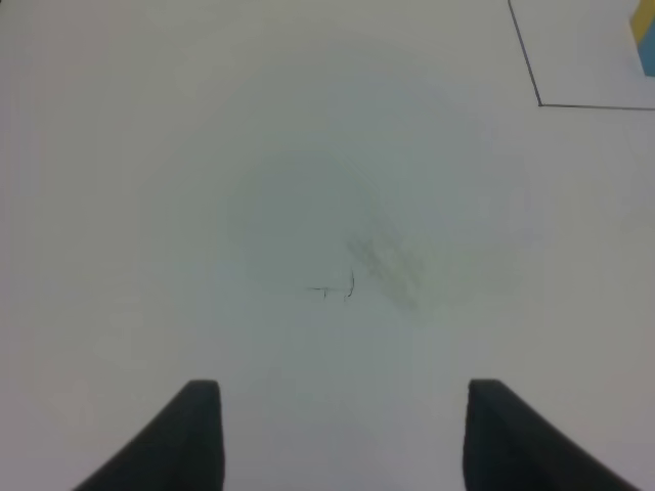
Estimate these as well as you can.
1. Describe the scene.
Two dark gripper fingers reach in from the bottom over a pale, mostly empty surface with a faint smudge and a small dark mark. Thin black lines meet at a corner in the upper right, and something yellow and blue is partly visible at the right edge.
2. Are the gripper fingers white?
No, they're black.
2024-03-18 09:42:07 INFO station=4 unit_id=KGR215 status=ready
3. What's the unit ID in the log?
KGR215
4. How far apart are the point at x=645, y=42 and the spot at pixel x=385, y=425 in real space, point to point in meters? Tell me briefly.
It comes to 0.433m.
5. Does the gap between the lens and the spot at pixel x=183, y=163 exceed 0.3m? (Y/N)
Y
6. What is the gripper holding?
Nothing; it's open and empty.
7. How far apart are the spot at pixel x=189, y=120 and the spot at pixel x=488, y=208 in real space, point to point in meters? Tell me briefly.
Around 0.241m, point to point.
